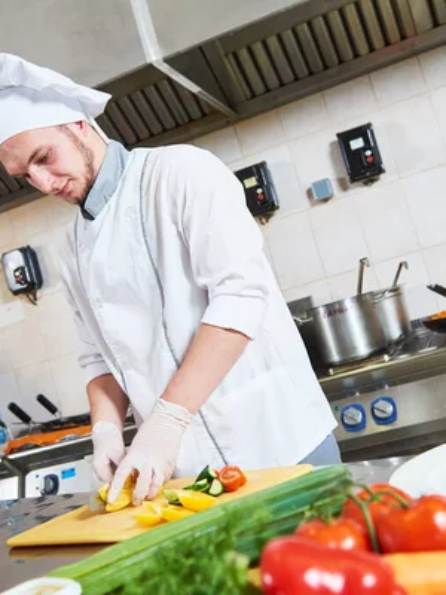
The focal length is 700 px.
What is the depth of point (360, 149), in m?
2.584
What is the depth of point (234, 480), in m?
1.054
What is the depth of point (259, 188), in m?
2.727
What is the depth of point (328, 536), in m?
0.567
